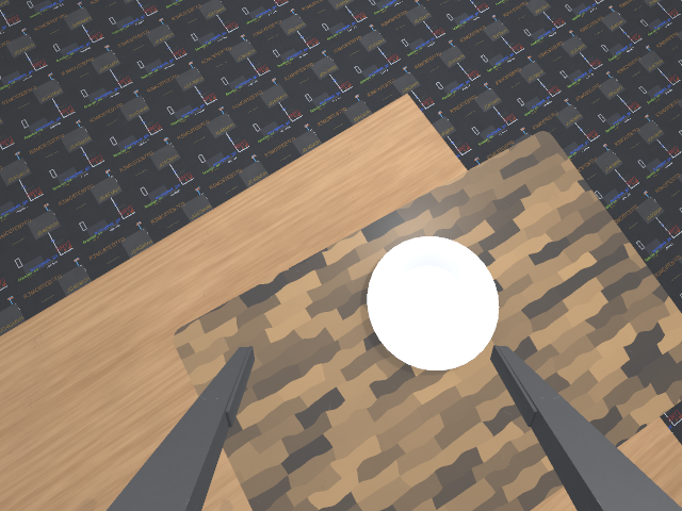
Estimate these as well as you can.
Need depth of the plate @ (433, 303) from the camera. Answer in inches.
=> 16 in
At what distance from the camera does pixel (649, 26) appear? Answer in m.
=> 1.41 m
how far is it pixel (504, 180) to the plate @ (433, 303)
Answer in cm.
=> 20 cm
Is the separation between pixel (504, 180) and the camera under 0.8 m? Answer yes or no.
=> yes
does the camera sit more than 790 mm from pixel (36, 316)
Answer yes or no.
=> no
